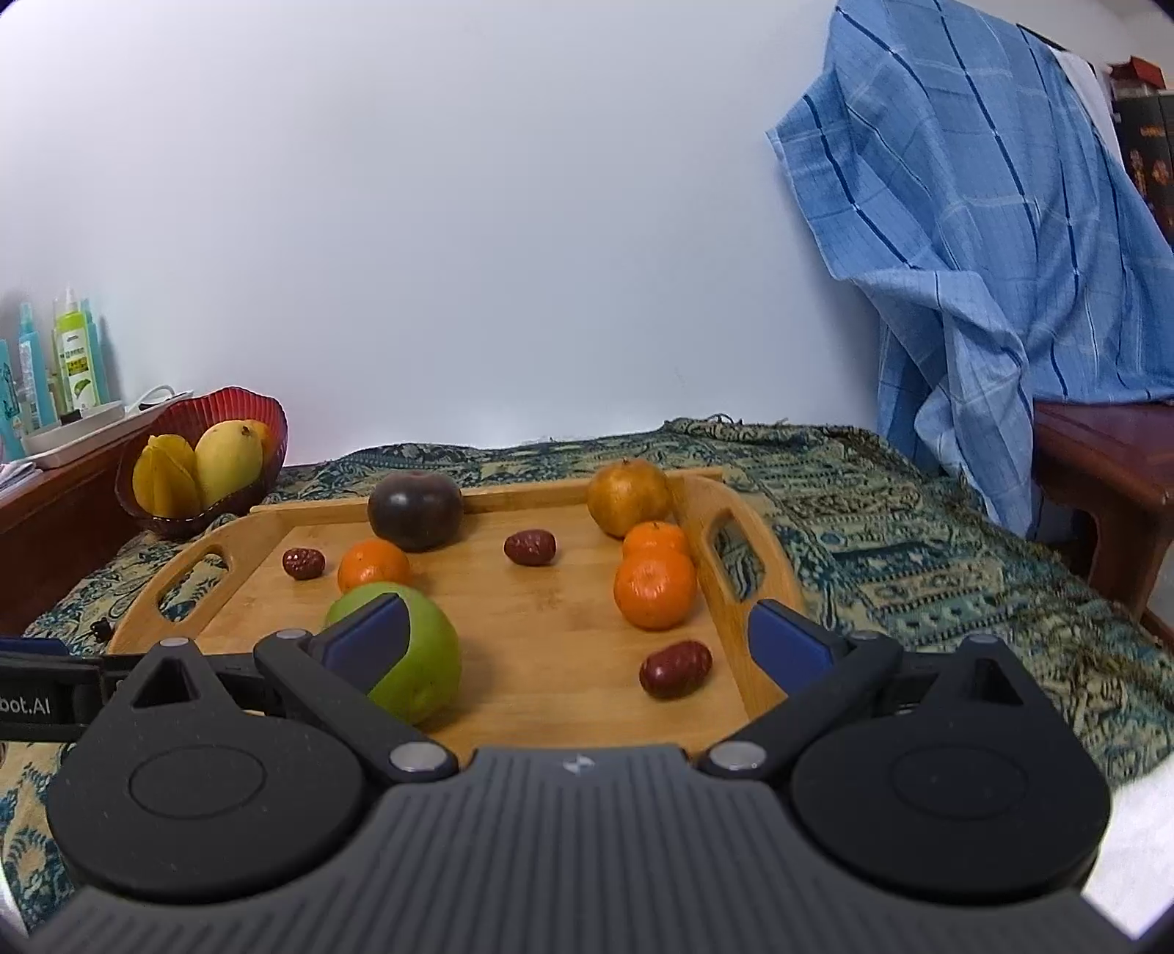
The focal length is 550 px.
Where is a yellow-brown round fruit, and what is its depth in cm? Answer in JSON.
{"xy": [629, 495], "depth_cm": 32.4}
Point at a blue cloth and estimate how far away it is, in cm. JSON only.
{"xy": [976, 257], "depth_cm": 44.6}
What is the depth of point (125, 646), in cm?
21.3
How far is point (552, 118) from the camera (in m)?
0.58
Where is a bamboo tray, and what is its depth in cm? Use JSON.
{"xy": [527, 608], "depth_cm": 28.2}
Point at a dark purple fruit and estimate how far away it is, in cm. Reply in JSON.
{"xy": [414, 511], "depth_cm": 33.9}
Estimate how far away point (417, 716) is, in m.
0.19
